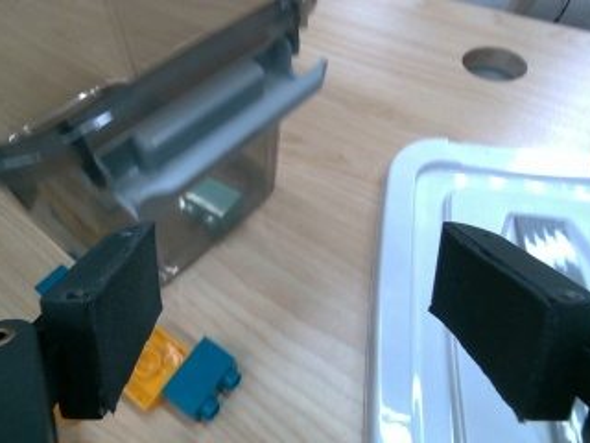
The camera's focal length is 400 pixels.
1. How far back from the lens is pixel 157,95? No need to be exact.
about 0.12 meters
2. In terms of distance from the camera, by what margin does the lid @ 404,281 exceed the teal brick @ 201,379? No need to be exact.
about 0.03 meters
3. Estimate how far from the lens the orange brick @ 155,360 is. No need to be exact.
about 0.19 meters
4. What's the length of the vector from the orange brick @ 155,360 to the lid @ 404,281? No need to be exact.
about 0.13 meters
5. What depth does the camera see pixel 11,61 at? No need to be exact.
about 0.28 meters
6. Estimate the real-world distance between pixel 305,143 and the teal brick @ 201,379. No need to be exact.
about 0.18 meters
